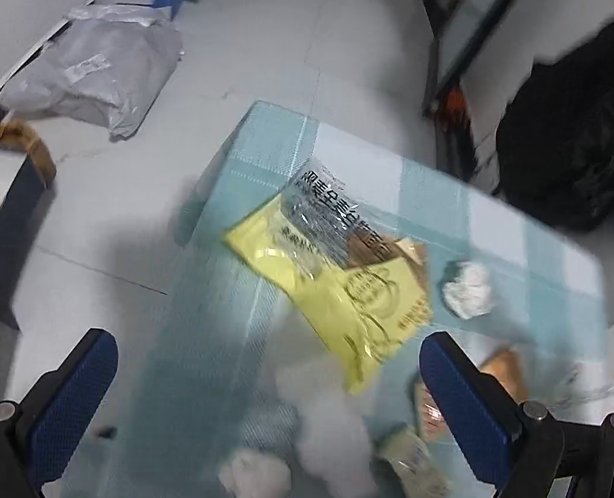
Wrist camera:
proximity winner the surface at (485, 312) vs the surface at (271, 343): the surface at (271, 343)
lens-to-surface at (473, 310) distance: 234 millimeters
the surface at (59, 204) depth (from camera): 590 millimeters
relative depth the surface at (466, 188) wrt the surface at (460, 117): -664 millimeters
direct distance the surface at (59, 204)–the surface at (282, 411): 651 millimeters
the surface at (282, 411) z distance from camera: 185 millimeters
